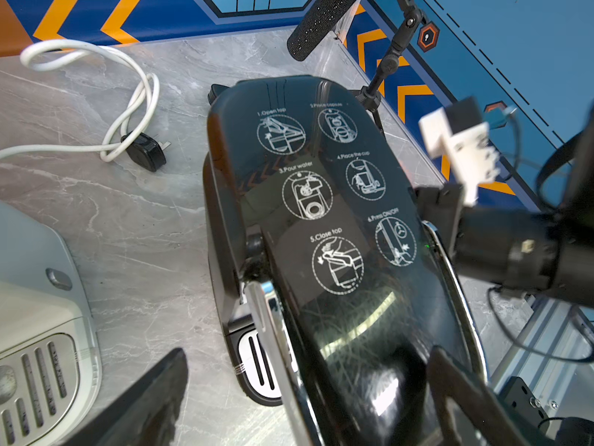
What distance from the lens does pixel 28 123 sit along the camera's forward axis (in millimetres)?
327

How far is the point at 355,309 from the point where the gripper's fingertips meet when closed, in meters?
0.025

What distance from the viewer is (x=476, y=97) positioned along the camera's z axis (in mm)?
454

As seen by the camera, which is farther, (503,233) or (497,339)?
(497,339)

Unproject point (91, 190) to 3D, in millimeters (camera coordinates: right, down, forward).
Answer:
(-250, -37, 317)

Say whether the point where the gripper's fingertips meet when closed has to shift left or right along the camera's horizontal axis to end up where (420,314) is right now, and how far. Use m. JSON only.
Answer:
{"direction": "right", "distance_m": 0.047}

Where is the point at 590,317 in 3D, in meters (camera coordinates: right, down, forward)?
(0.541, 0.163, 0.436)

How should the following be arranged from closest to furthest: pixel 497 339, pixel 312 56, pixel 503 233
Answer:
pixel 503 233, pixel 497 339, pixel 312 56

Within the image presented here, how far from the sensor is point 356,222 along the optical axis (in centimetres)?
10.9

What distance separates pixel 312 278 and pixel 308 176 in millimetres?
43

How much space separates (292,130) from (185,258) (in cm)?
24.9

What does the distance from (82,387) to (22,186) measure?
22.5 cm

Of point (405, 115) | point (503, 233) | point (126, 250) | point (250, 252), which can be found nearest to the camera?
point (250, 252)

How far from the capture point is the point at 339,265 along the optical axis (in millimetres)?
100

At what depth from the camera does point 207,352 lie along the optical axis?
28.5 centimetres

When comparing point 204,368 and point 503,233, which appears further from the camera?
point 204,368

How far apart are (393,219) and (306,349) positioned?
6.5 cm

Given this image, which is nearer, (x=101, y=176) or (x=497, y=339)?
(x=101, y=176)

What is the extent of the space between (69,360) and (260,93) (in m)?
0.279

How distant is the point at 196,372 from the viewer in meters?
0.277

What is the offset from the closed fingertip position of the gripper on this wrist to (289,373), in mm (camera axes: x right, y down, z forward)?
(-7, 1, -7)

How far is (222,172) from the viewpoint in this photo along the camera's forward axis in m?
0.117

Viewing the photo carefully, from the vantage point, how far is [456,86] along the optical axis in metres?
0.476

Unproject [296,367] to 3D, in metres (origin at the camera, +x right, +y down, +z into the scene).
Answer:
(0.000, 0.048, 0.089)

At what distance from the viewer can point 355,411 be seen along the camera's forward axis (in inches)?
3.42

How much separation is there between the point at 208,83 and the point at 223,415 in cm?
44.5

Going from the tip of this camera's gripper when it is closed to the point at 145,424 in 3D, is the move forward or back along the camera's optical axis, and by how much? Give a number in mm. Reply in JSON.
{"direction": "back", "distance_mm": 21}
